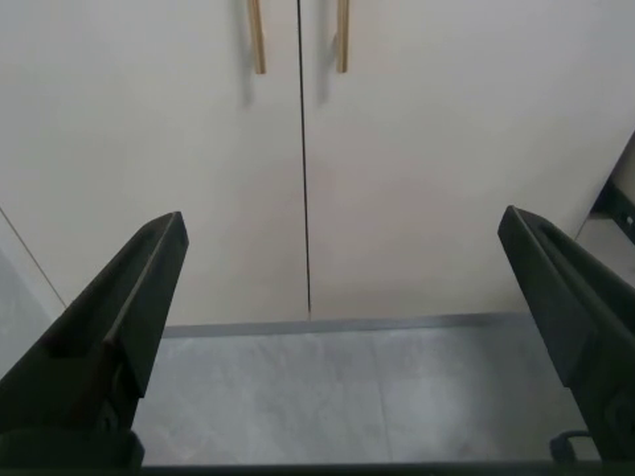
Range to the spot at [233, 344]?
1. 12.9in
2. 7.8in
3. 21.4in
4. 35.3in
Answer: 4. 35.3in
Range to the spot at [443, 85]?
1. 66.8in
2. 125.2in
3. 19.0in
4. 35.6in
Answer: 3. 19.0in
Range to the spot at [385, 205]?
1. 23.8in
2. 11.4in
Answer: 1. 23.8in
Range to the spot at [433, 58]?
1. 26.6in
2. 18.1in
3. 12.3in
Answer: 2. 18.1in
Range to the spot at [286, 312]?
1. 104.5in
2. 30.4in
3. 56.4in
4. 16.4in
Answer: 2. 30.4in
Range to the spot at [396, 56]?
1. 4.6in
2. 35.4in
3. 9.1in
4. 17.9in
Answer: 4. 17.9in
